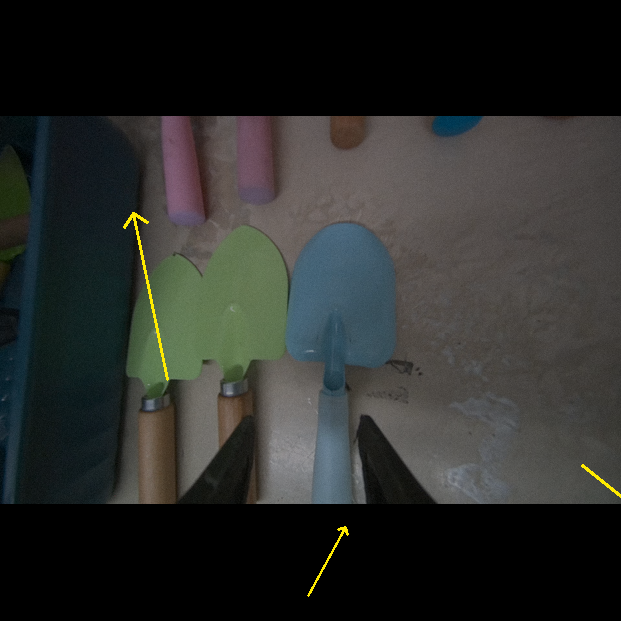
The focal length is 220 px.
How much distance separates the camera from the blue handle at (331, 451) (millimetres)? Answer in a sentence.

It's 124 mm away.

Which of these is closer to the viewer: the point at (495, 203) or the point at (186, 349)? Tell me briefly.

The point at (495, 203), I think.

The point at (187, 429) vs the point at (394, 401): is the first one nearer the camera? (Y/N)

N

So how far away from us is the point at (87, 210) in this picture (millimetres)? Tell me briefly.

Close to 148 mm.

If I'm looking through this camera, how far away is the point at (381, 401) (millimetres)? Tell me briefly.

Roughly 140 mm from the viewpoint.

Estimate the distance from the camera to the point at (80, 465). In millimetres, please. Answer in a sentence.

Its depth is about 151 mm.

